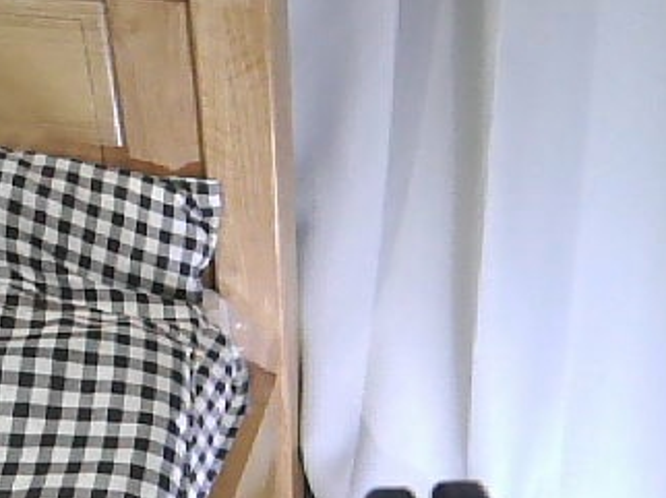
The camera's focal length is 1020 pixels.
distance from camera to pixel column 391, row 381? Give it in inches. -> About 40.1 inches.
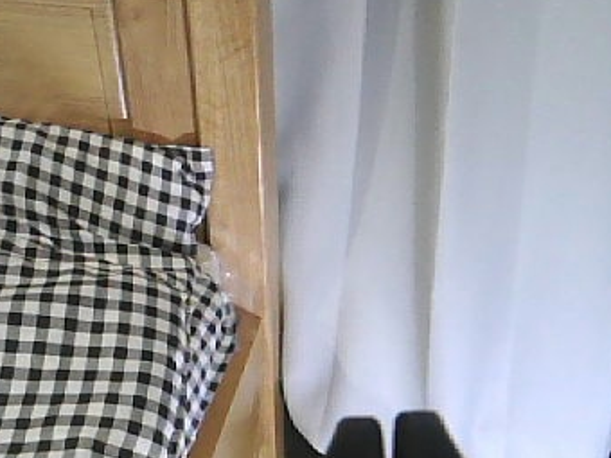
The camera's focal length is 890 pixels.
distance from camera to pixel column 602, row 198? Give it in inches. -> About 36.2 inches.
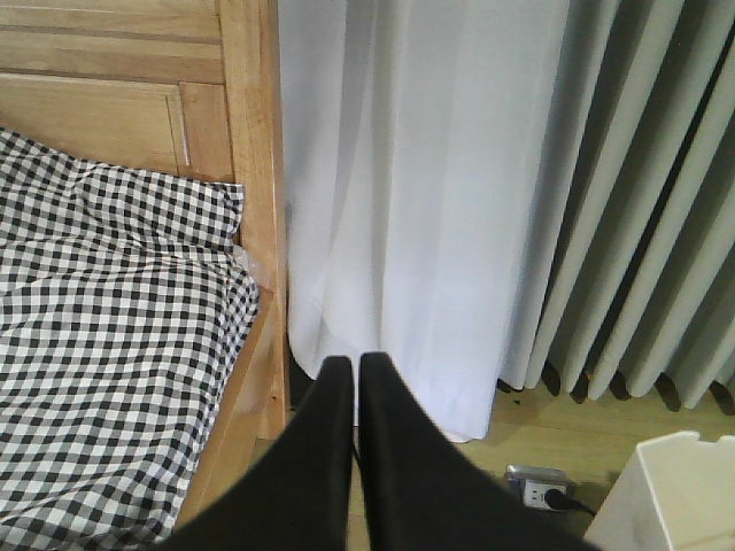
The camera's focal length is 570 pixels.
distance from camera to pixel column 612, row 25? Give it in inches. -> About 34.5 inches.
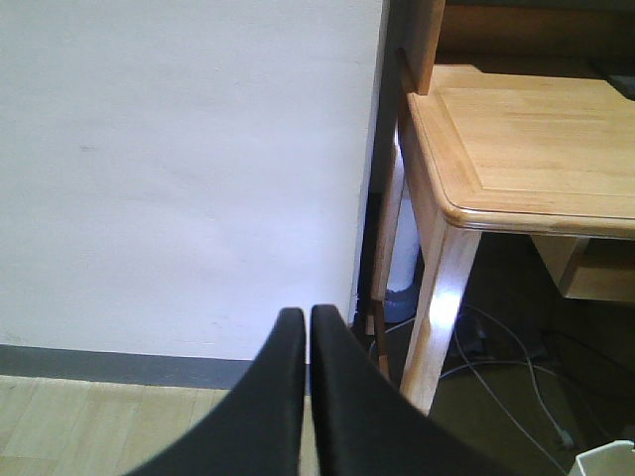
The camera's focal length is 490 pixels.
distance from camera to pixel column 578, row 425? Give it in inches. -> About 43.9 inches.
